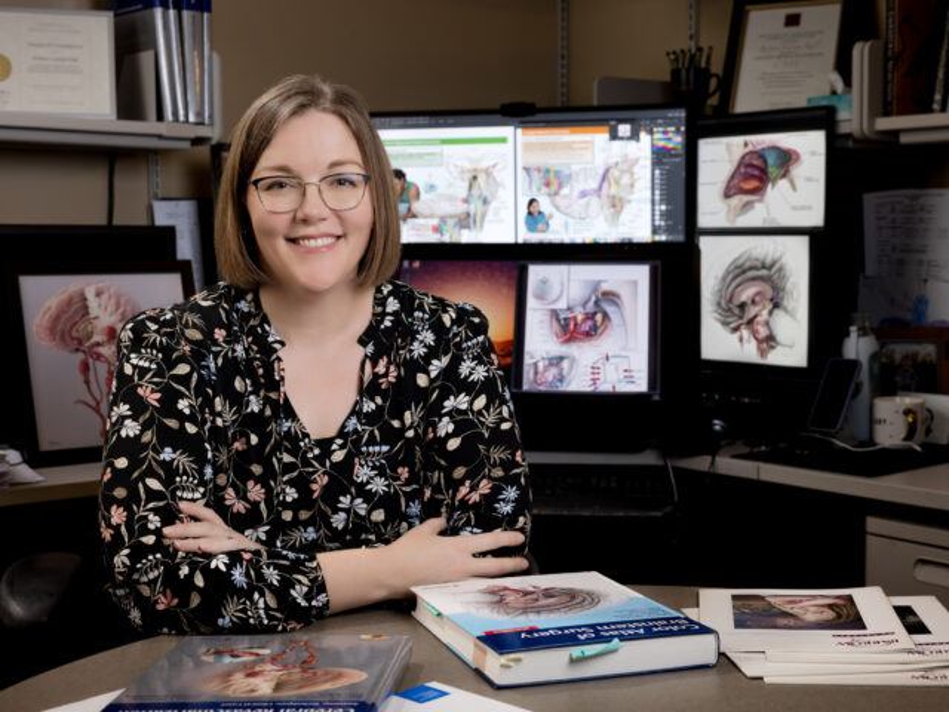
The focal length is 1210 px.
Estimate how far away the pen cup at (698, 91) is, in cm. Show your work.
Endpoints: (668, 87), (721, 87)
True span ≈ 12.4 cm
Span in the image = 721 − 668 = 53 px
Distance = focal length × true span ÷ span in the image = 1210 × 12.4 ÷ 53 = 283.1 cm
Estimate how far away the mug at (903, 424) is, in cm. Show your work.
Endpoints: (872, 421), (927, 421)
True span ≈ 10.5 cm
Span in the image = 927 − 872 = 55 px
Distance = focal length × true span ÷ span in the image = 1210 × 10.5 ÷ 55 = 231.0 cm
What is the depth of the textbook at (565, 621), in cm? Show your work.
Endpoints: (442, 644), (709, 627)
True span ≈ 24.6 cm
Span in the image = √((709 − 442)² + (644 − 627)²) = 268 px
Distance = focal length × true span ÷ span in the image = 1210 × 24.6 ÷ 268 = 111.1 cm
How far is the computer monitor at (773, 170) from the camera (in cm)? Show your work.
Endpoints: (696, 167), (828, 167)
True span ≈ 26.9 cm
Span in the image = 828 − 696 = 132 px
Distance = focal length × true span ÷ span in the image = 1210 × 26.9 ÷ 132 = 246.6 cm
